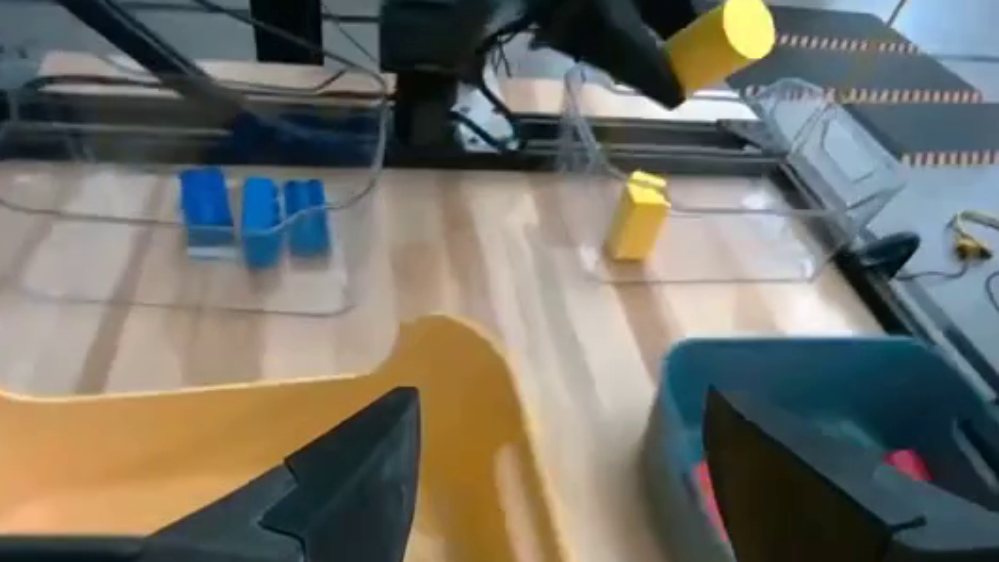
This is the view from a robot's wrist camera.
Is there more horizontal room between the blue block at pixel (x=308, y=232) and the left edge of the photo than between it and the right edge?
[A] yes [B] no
[B] no

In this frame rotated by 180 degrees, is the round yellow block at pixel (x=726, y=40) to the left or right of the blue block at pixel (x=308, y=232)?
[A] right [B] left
[B] left

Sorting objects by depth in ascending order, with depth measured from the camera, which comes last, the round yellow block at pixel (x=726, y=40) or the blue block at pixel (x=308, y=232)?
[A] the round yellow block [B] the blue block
[B] the blue block

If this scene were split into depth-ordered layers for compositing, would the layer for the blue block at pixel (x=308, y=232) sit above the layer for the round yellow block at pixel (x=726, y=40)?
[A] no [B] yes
[A] no

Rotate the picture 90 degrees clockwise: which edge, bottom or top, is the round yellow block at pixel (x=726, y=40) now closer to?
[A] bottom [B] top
[A] bottom

